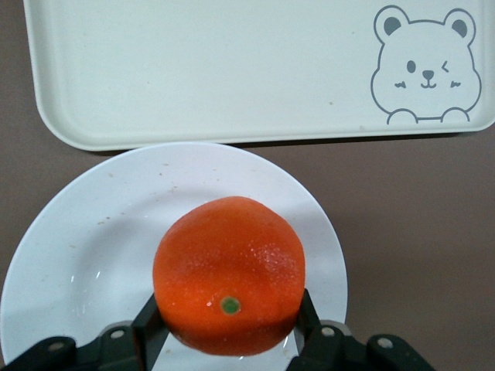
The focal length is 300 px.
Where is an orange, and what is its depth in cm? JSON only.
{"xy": [229, 262], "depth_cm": 11.8}
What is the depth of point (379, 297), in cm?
27.0
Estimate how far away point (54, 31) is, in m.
0.204
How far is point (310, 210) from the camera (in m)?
0.218
